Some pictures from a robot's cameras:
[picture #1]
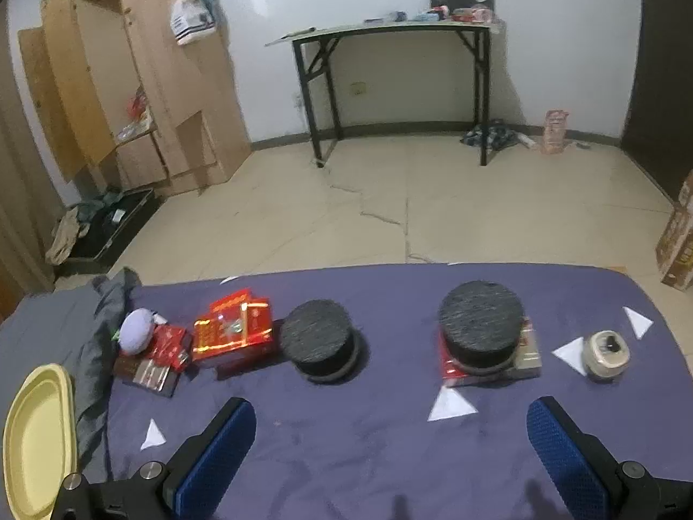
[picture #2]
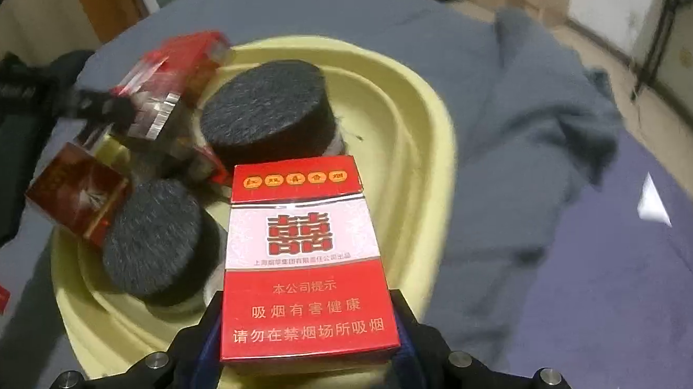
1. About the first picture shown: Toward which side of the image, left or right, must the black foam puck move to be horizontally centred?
left
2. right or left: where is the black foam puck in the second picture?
left
